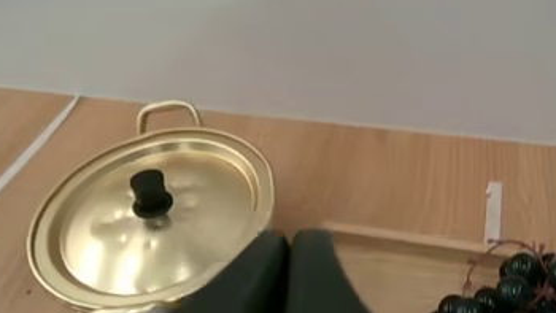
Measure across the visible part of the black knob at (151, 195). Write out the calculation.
Actual size ~ 3.2 cm
Endpoints: (150, 170), (153, 216)
Size in pixels = sqrt((153 - 150)**2 + (216 - 170)**2) = 46 px
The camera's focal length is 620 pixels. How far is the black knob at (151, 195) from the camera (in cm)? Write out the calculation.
Depth = focal length * actual size / size in pixels = 620 * 3.2 / 46 = 43.1 cm
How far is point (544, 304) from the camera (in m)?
0.382
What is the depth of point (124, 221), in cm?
41.9
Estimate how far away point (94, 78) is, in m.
0.654
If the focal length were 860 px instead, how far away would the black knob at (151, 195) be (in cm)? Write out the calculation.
Depth = focal length * actual size / size in pixels = 860 * 3.2 / 46 = 59.8 cm
